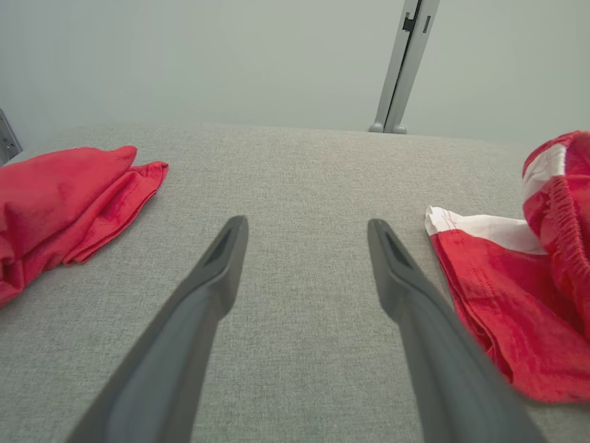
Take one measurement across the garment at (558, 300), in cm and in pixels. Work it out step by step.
Actual span: about 17.0 cm
Endpoints: (558, 138), (558, 402)
Span in the image = 402 - 138 = 264 px
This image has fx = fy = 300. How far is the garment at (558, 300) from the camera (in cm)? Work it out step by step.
Distance = focal length * actual span / span in the image = 300 * 17.0 / 264 = 19.3 cm
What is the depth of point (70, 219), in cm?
22.3
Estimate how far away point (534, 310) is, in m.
0.196
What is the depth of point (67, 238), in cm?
22.0
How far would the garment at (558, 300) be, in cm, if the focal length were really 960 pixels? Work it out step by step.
Distance = focal length * actual span / span in the image = 960 * 17.0 / 264 = 61.8 cm
